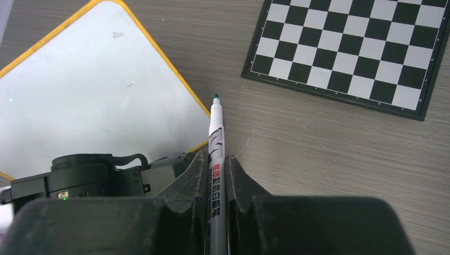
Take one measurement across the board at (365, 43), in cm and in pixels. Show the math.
Actual span: about 31.6 cm
Edge pixels: (260, 18), (440, 62)
Span in pixels = sqrt((440 - 260)^2 + (62 - 18)^2) = 185 px
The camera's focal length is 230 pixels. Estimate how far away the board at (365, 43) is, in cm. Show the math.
Depth = focal length * actual span / span in pixels = 230 * 31.6 / 185 = 39.3 cm
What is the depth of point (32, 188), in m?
0.19
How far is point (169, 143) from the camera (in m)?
0.41
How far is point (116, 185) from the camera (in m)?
0.24
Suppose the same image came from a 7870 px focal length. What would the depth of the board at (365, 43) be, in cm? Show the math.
Depth = focal length * actual span / span in pixels = 7870 * 31.6 / 185 = 1344.3 cm
